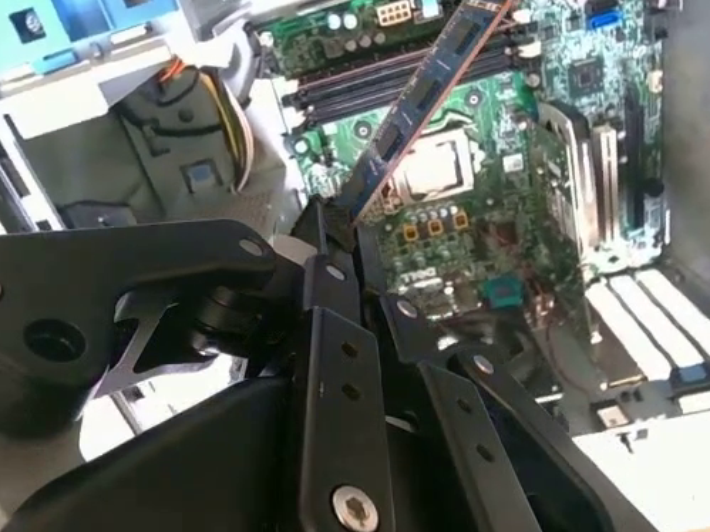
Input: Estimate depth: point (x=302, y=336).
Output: It's about 94 mm away.
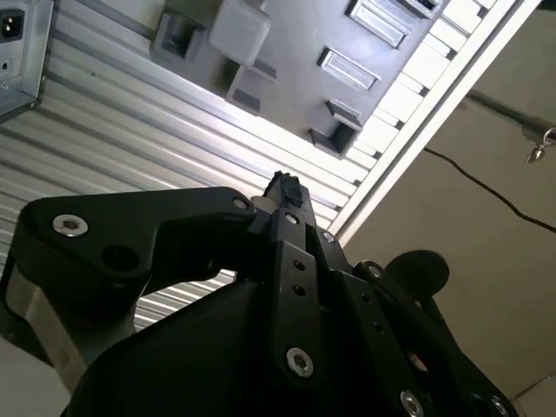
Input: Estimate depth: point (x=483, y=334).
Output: It's about 1870 mm away.
